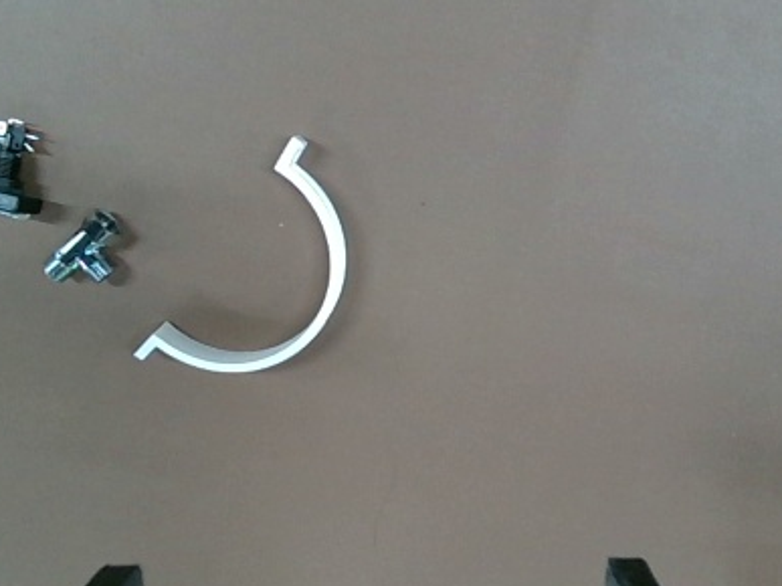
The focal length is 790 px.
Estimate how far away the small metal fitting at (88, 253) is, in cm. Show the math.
Physical size ≈ 3.6 cm
Edges: (72, 237), (109, 274)
Apparent size = √((109 - 72)² + (274 - 237)²) = 52 px
Distance = focal length × physical size / apparent size = 790 × 3.6 / 52 = 54.7 cm
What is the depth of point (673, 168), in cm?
53.3
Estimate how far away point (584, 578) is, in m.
0.602
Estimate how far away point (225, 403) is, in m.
0.581
